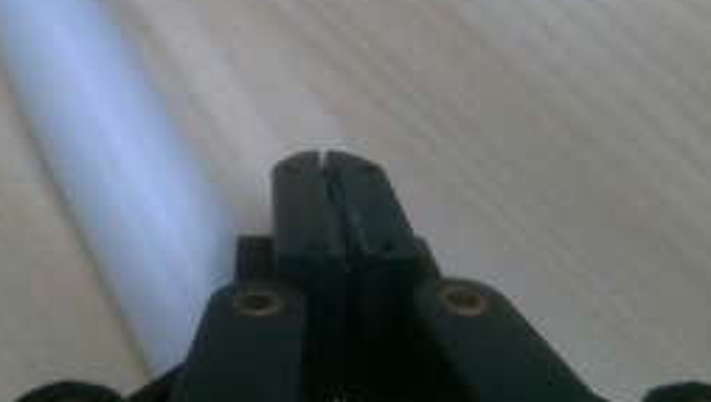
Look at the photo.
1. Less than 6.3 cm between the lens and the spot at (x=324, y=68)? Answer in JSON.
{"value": false}
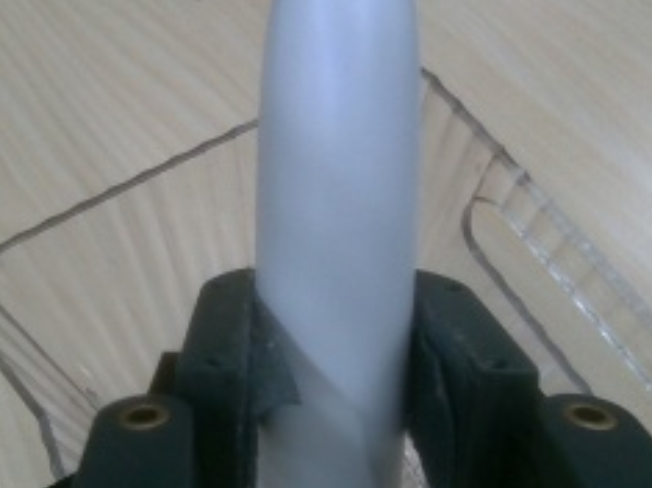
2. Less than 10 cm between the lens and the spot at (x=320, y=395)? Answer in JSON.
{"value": true}
